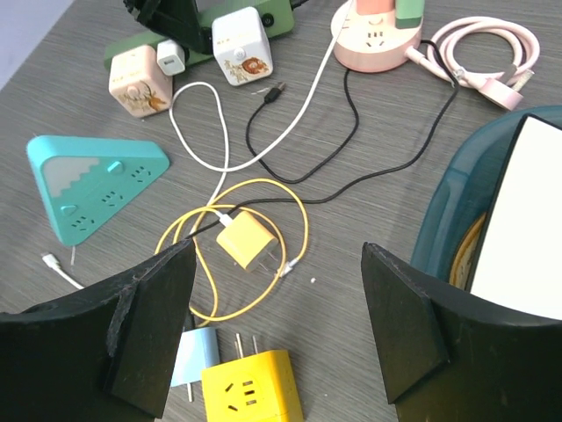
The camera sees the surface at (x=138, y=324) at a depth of 9.4 cm.
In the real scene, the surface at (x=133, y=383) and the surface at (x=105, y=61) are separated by 44.9 cm, point to point.
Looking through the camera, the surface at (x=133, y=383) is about 9.1 cm away.
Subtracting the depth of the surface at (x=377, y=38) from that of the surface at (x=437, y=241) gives -14.1 cm.
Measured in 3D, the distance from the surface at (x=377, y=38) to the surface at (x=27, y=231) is 47.4 cm.
